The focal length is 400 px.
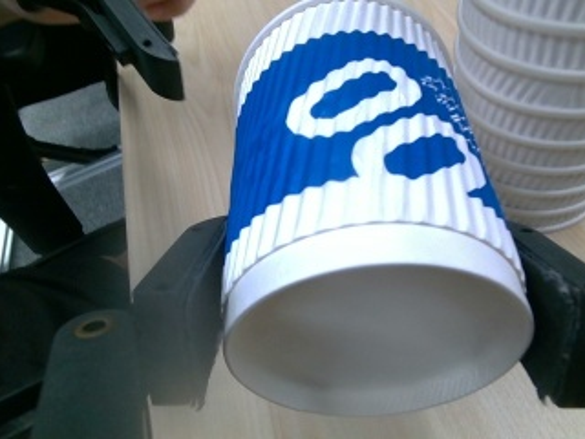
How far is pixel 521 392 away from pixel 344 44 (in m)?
0.149

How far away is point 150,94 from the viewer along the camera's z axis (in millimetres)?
333

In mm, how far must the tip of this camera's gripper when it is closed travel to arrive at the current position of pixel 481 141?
87

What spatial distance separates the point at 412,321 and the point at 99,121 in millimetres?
1462

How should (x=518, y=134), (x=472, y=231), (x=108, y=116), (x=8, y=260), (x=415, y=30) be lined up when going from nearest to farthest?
(x=472, y=231) < (x=415, y=30) < (x=518, y=134) < (x=8, y=260) < (x=108, y=116)

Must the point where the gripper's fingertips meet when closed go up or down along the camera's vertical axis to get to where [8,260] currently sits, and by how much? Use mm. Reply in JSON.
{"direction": "down", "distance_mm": 108}

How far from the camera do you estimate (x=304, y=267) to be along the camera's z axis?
5.1 cm

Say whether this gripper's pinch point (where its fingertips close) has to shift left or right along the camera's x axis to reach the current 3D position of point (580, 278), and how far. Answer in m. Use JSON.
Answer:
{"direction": "right", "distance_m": 0.029}

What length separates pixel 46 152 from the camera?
3.772 ft

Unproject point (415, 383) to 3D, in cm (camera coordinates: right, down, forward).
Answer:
(2.5, 3.3, 7.9)

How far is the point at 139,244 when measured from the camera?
0.792 feet

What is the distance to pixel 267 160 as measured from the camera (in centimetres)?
6.7

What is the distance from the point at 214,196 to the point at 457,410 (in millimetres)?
174

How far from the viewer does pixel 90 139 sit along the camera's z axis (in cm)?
128.8

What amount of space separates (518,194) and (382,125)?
131 mm

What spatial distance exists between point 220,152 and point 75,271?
175 millimetres

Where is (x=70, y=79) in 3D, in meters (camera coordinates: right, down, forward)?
(-0.750, -0.475, 1.397)

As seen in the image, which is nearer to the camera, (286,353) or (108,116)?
(286,353)

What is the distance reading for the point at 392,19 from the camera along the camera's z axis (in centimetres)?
9.2

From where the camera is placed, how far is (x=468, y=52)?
142 millimetres

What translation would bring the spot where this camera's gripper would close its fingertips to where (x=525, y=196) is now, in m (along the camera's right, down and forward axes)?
(0.084, -0.016, 0.053)

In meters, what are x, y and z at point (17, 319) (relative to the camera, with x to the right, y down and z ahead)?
(-0.191, 0.069, 0.289)

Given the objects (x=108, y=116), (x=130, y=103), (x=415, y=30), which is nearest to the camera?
(x=415, y=30)

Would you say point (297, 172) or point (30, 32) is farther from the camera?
point (30, 32)

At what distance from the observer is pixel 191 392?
0.221 ft

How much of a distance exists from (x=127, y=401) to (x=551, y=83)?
0.141 m

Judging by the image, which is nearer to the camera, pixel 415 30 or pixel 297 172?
pixel 297 172
